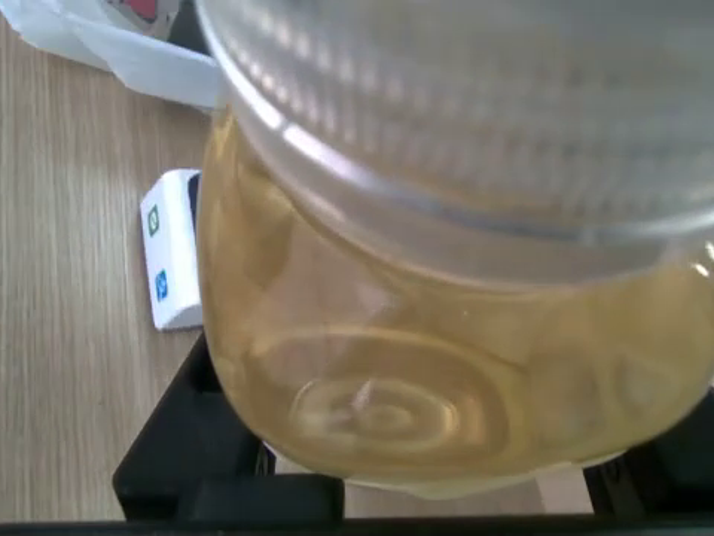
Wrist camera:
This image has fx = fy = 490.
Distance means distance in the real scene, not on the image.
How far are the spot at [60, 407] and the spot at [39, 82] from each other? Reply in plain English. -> 21.2 cm
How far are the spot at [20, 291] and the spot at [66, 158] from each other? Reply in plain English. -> 9.3 cm
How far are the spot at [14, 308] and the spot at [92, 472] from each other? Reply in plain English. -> 10.2 cm
